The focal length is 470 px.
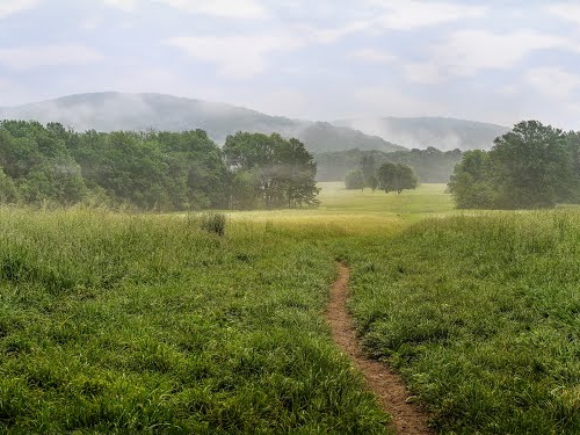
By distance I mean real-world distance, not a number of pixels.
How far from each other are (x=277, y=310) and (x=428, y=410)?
13.0ft

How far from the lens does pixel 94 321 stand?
23.9ft

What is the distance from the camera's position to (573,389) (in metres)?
4.43

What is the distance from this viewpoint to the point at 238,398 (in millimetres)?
4581

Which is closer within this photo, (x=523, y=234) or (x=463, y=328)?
(x=463, y=328)

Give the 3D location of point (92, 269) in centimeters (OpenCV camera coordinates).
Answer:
(-425, 115, 1096)

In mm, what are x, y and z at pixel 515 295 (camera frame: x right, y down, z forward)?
(4350, 1490, 8533)

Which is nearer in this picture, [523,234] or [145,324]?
[145,324]

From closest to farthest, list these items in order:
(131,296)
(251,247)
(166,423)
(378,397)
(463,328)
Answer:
(166,423) → (378,397) → (463,328) → (131,296) → (251,247)

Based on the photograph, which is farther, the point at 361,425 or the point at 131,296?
the point at 131,296

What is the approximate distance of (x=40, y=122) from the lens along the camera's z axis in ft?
224

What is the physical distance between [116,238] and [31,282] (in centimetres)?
516

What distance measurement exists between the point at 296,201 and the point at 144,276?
63444 mm

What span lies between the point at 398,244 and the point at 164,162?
56067 millimetres

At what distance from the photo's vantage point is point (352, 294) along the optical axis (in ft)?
33.9

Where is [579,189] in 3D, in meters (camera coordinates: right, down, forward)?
(46.63, -4.47, 70.25)

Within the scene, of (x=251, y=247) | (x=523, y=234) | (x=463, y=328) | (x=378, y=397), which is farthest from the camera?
(x=251, y=247)

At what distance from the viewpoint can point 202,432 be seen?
13.3 ft

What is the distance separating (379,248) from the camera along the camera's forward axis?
60.9 ft

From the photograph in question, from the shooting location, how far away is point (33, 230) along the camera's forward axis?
12957 mm

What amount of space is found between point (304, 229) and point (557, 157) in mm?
53054

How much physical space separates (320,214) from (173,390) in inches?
1374

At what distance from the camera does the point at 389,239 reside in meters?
22.2
